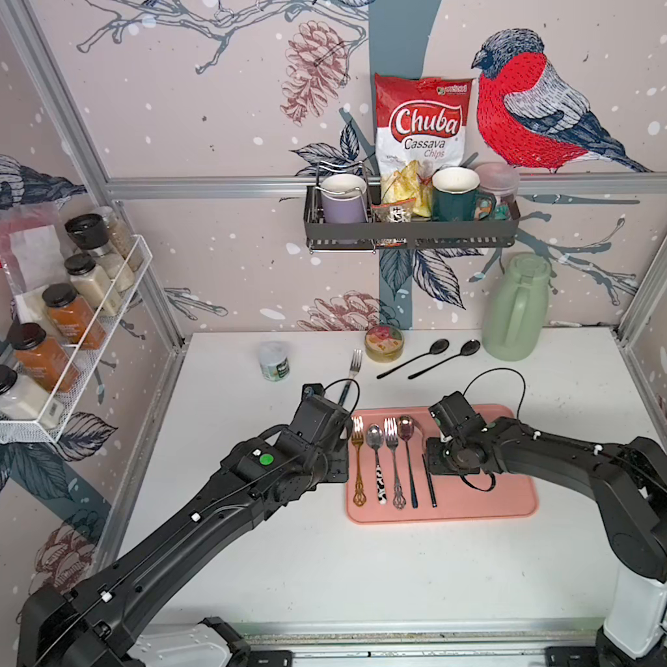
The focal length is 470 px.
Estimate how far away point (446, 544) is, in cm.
88.8
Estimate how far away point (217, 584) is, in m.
0.837
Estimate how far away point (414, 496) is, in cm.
94.3
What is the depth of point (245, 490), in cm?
50.2
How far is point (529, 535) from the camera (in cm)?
90.9
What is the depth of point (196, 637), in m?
0.606
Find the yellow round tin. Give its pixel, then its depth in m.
(384, 343), 1.170 m
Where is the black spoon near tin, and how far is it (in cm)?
(441, 345), 120.3 cm
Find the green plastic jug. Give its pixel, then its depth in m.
(514, 319), 1.022 m
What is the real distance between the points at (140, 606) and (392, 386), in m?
0.798
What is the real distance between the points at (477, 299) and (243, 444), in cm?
83.3
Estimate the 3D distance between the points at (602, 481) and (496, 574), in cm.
43.0
